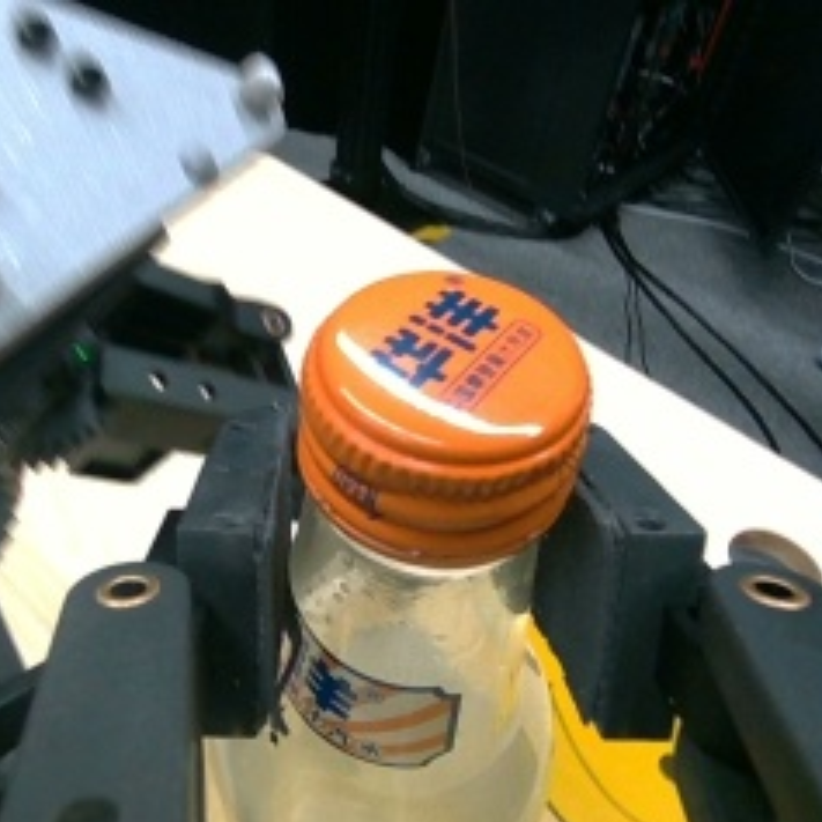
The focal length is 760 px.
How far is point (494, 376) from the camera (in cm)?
7.0
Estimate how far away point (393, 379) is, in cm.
6.9
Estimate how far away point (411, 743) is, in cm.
8.8
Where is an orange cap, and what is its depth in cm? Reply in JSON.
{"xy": [445, 390], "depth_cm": 6.8}
